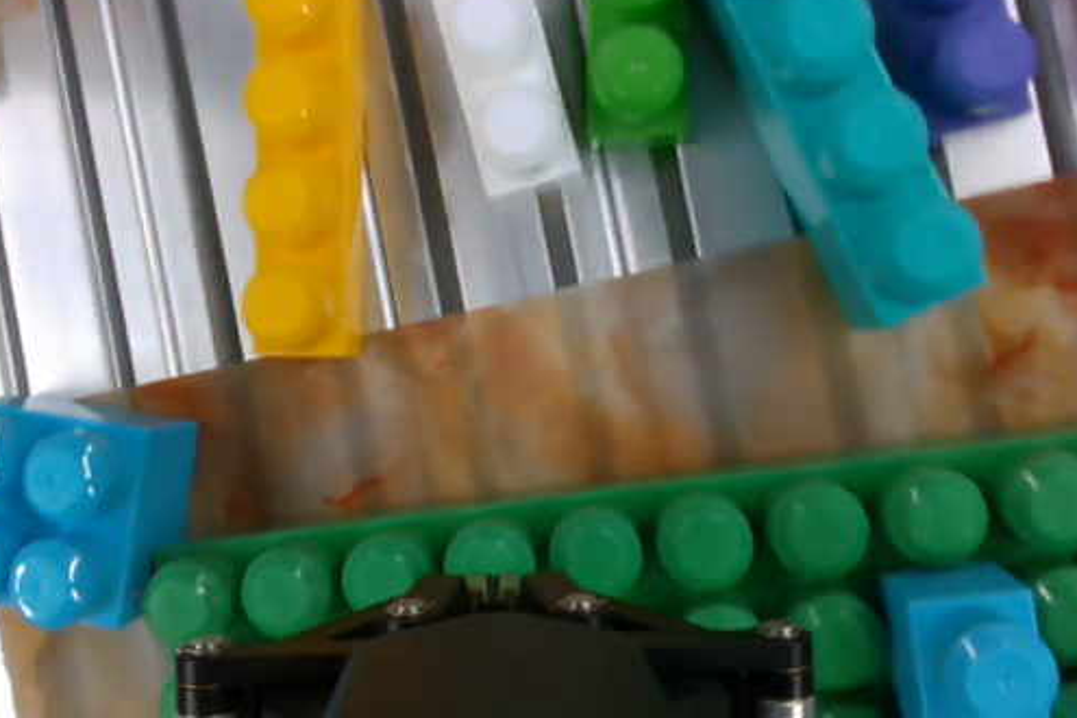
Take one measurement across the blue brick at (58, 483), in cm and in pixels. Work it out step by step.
Physical span ≈ 6.9 cm
Edge pixels: (37, 623), (70, 404)
Span in the image = √((70 − 37)² + (623 − 404)²) = 221 px
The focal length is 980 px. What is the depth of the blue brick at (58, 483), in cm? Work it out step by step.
Depth = focal length × physical span / span in the image = 980 × 6.9 / 221 = 30.6 cm
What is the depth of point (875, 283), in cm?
27.5
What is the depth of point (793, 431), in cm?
31.9
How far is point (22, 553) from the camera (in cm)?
29.5
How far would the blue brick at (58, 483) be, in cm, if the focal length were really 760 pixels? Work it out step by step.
Depth = focal length × physical span / span in the image = 760 × 6.9 / 221 = 23.7 cm
